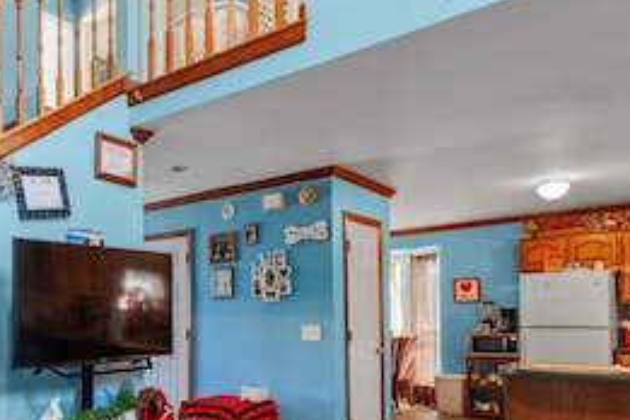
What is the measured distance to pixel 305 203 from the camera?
4.55m

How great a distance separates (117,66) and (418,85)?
5.56 ft

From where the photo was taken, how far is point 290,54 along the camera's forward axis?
2876 millimetres

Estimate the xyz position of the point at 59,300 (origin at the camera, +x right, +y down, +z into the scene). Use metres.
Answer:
(-1.20, 0.42, 2.40)

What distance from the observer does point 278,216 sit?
4668 mm

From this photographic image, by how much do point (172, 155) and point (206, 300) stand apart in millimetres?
1483

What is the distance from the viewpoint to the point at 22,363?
2.18m

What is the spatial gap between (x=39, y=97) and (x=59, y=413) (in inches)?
62.8

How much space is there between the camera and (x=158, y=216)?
530 centimetres

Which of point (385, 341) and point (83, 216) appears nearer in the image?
point (83, 216)

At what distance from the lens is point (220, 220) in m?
4.94

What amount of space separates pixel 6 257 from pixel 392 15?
6.58ft

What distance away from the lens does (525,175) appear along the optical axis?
5246 millimetres

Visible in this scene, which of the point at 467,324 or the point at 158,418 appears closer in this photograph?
the point at 158,418

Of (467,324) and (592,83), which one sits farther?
(467,324)

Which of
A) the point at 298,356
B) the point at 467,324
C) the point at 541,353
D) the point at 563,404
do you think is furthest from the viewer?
the point at 467,324

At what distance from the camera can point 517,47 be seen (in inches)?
111

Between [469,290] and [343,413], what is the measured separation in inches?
139

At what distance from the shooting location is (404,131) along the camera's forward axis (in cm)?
385

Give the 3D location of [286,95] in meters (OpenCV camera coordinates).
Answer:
(-0.20, -0.56, 3.10)

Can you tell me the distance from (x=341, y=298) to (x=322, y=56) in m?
2.13

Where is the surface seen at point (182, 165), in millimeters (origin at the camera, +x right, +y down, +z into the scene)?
(-1034, -314, 4214)

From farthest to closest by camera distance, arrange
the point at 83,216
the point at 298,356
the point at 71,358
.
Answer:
the point at 298,356
the point at 83,216
the point at 71,358
